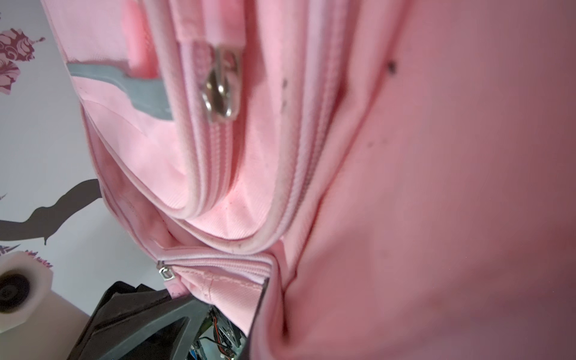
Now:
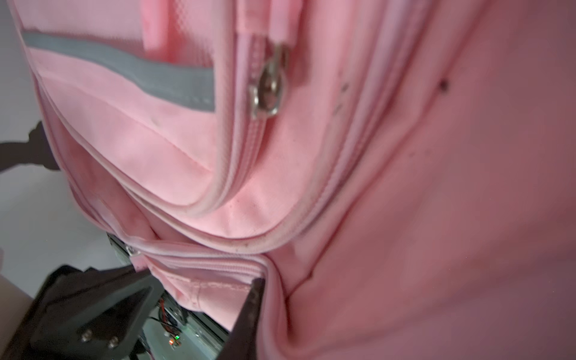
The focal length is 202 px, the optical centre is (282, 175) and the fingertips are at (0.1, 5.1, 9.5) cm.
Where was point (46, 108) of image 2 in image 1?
[88, 127]
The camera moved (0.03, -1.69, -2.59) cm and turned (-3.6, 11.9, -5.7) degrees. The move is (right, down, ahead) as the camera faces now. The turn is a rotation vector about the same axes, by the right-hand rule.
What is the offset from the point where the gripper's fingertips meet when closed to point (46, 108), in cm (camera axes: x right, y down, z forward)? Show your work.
In image 1: (88, 127)
Lens distortion: small
With the camera's turn undone = (88, 127) rotated by (3.6, -11.9, 5.7) degrees = (-12, 70)
Disparity in x = -12 - 46 = -58 px
Pixels from centre = -12 - 282 = -294 px
Depth = (focal length * move right - pixels from centre * move ahead) / disparity = (202 * 0.03 - (-294) * (-2.59)) / (-58) = (6.06 - 761.46) / (-58) = -755.4 / (-58) = 13.0 cm
Right of the camera: about -15.3 cm
Down from the camera: about -4.0 cm
From the fingertips = (right, down, depth) - fingertips = (-15.3, -4.0, 13.0) - (0.1, 5.1, 9.5) = (-15.4, -9.1, 3.5) cm
Is that point where the fingertips would close? no
